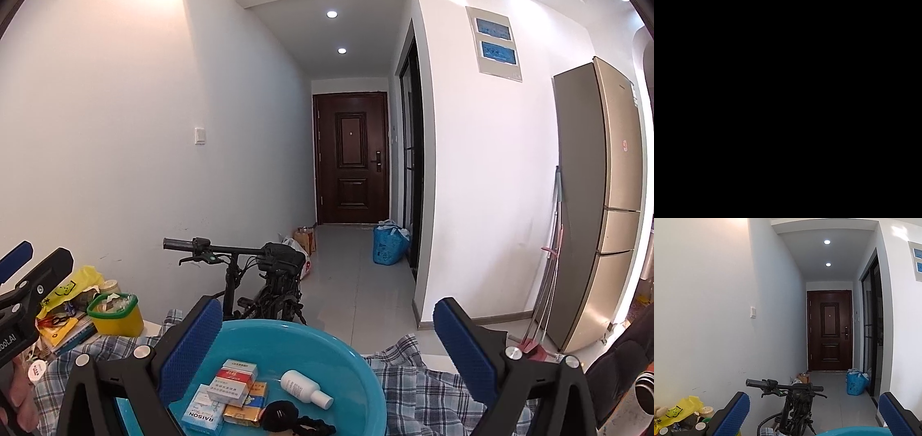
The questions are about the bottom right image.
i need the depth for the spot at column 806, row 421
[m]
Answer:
1.297 m.
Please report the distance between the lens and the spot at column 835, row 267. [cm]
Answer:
303.1 cm.
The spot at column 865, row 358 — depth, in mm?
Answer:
2785 mm.
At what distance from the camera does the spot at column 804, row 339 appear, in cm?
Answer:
368.2 cm.
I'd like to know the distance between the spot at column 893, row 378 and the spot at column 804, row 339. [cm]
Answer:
256.5 cm.
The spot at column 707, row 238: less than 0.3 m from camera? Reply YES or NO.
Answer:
NO.
